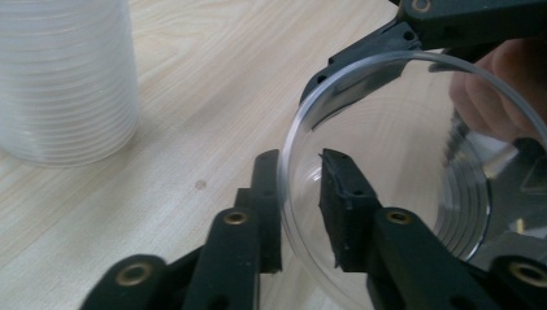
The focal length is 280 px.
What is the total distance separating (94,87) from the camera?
118 millimetres

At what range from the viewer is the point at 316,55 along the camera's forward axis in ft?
0.884

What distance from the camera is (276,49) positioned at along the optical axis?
0.253 m

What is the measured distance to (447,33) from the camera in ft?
0.286

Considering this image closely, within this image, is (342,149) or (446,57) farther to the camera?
(342,149)

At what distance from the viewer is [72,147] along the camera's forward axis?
13.4cm

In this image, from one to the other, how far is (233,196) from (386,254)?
0.368 ft

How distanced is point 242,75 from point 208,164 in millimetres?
86

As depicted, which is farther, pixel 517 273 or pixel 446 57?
pixel 446 57

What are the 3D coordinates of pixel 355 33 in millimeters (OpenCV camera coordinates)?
(93, -139, 319)

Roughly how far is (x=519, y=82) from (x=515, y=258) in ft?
0.284

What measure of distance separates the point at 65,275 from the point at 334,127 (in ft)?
0.611

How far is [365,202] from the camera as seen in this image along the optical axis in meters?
0.074

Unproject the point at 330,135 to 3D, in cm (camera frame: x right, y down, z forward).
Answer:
(4.4, -1.5, 21.6)

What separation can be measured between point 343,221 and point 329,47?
247 millimetres

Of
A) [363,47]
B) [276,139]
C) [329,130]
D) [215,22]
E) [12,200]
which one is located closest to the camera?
[363,47]

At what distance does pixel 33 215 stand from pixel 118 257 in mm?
43

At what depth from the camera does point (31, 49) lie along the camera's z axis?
0.092m

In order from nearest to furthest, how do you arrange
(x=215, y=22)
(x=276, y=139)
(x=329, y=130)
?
(x=276, y=139), (x=329, y=130), (x=215, y=22)

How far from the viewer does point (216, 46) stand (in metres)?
0.230

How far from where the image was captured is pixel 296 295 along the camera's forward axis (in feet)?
0.480

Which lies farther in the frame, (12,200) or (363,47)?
(12,200)

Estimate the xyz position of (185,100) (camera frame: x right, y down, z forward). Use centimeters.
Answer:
(-6.0, -3.7, 19.0)
